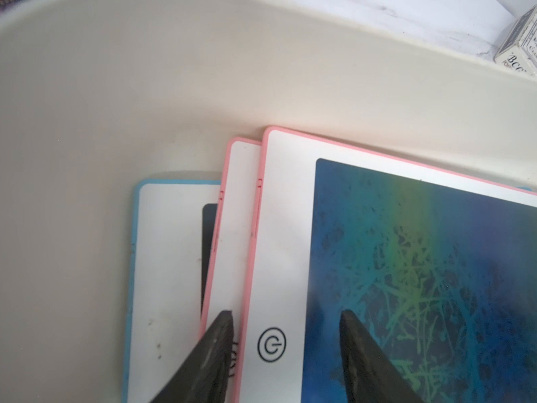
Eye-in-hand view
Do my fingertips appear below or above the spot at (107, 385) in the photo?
above
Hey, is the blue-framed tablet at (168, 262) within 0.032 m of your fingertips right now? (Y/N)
N
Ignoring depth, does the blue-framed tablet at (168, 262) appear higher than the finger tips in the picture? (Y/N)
Y
